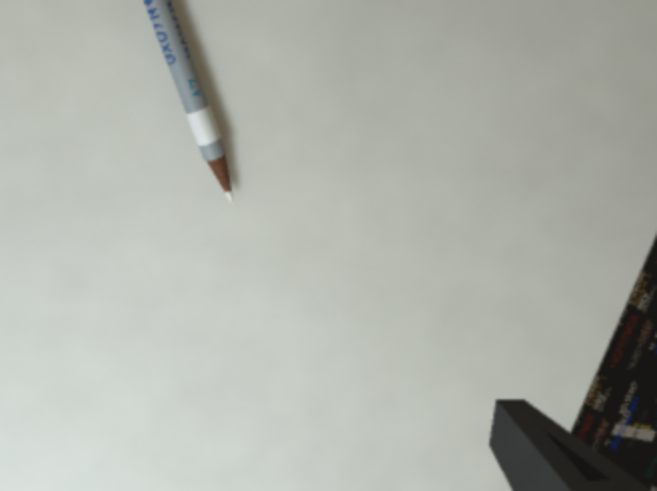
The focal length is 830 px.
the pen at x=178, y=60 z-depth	32 cm
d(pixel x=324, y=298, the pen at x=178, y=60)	13 cm
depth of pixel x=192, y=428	40 cm
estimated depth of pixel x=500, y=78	36 cm
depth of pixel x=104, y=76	33 cm
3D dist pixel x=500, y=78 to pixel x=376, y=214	8 cm
